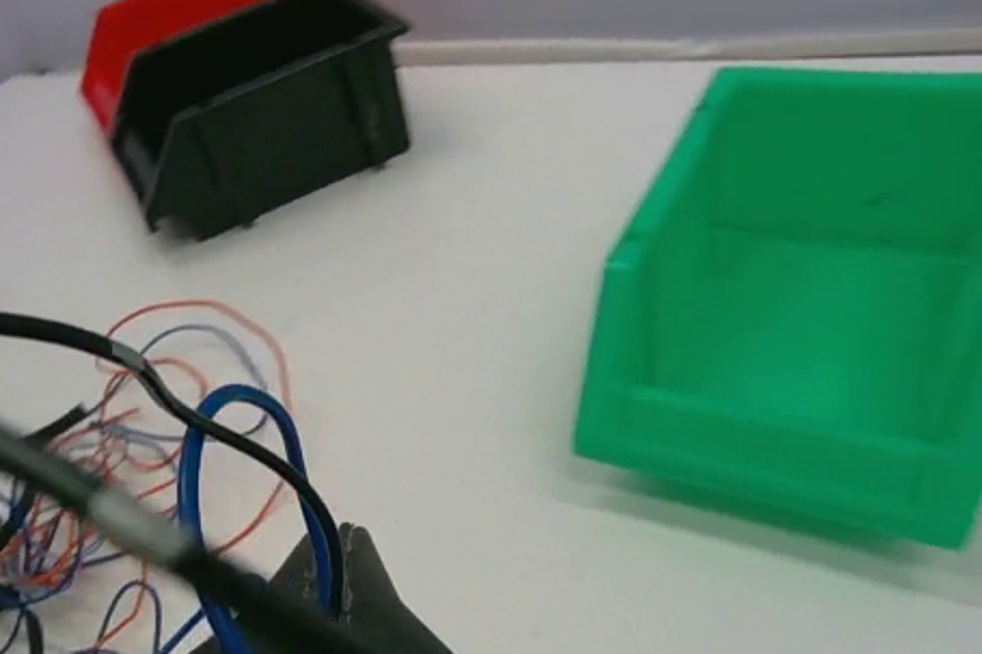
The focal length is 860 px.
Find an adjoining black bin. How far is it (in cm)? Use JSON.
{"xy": [268, 104], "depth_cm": 46.2}
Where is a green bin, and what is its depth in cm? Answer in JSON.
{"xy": [821, 327], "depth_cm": 34.3}
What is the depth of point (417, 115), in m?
0.552
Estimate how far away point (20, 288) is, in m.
0.517
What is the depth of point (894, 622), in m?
0.258
